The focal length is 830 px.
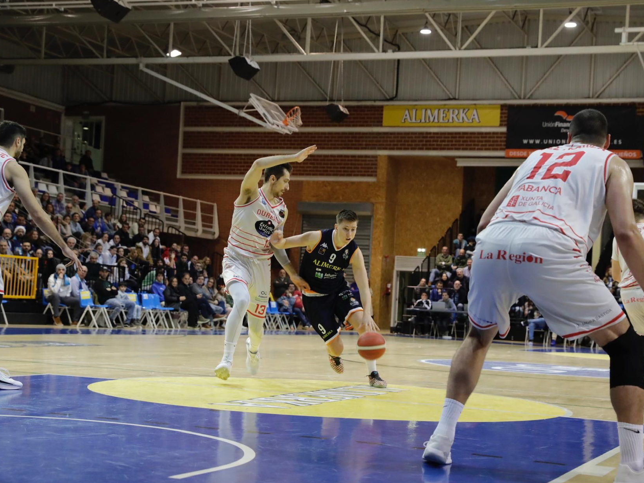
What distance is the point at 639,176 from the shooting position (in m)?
27.3

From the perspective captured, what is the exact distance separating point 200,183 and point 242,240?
77.9 feet

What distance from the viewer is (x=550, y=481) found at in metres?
3.62

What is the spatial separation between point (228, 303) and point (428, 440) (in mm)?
18605

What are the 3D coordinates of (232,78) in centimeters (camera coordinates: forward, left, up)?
(2994, 321, 583)

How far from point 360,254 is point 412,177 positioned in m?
22.9

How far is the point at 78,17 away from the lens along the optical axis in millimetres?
21698

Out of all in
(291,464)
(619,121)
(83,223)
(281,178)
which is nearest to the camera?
(291,464)

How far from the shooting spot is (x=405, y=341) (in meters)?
19.5

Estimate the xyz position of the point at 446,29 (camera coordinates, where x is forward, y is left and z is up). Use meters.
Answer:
(26.82, -3.99, 6.82)

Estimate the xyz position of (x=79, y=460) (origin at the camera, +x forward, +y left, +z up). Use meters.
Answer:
(3.59, 1.04, -0.94)

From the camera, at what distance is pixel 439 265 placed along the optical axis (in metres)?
26.2

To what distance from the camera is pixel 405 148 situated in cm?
2830

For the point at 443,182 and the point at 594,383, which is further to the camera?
the point at 443,182

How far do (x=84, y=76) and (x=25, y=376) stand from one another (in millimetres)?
26803

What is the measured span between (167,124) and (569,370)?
22619mm

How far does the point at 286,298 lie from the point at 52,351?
14612 mm

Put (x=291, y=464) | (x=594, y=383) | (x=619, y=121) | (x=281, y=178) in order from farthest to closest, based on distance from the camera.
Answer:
(x=619, y=121)
(x=594, y=383)
(x=281, y=178)
(x=291, y=464)

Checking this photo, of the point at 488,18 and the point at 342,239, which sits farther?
the point at 488,18

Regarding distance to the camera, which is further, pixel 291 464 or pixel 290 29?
pixel 290 29

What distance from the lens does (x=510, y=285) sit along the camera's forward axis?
12.7 feet

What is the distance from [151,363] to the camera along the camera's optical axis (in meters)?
8.91

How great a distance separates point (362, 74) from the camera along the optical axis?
94.1 ft
